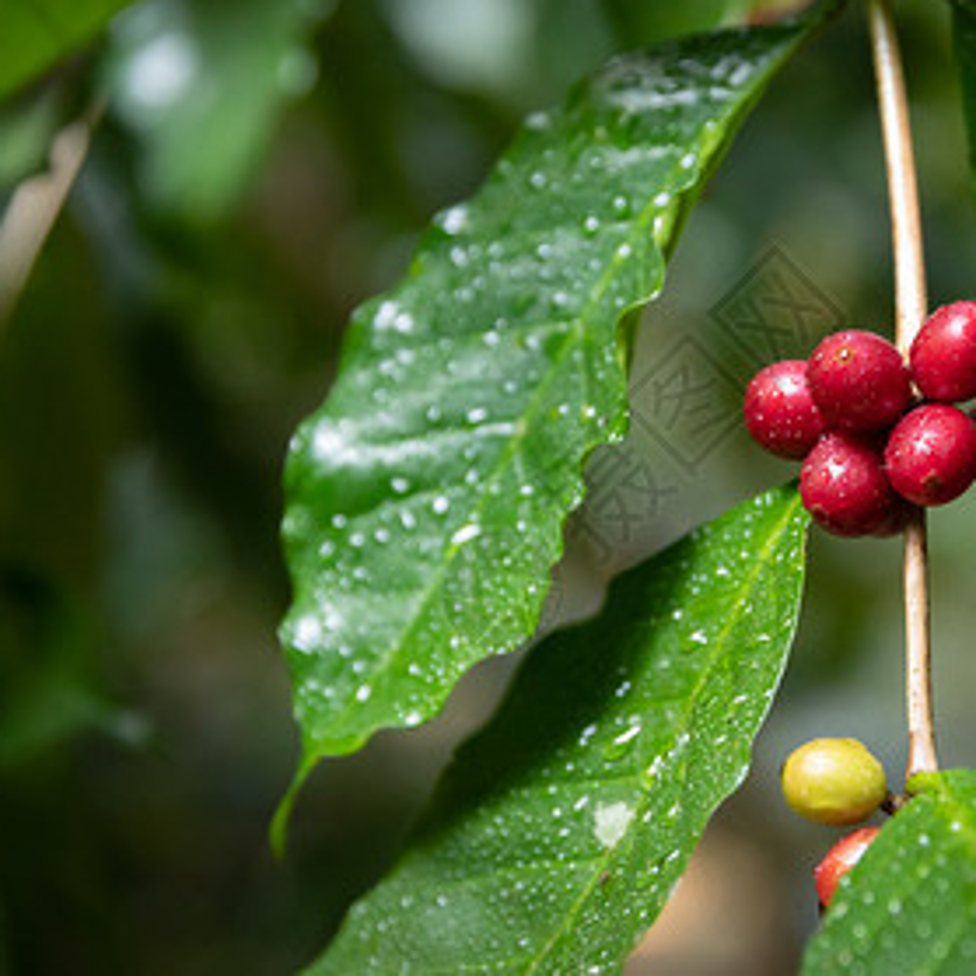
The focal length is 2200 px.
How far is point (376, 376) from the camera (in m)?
0.34
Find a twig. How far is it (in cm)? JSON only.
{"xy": [907, 330], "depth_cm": 31.5}
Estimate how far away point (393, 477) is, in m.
0.33
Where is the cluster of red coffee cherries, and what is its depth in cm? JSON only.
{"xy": [900, 425], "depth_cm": 30.1}
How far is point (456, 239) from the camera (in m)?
0.34
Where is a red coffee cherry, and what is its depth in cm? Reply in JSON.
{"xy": [848, 488], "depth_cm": 30.3}
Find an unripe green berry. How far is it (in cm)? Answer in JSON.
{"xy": [834, 781], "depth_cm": 28.8}
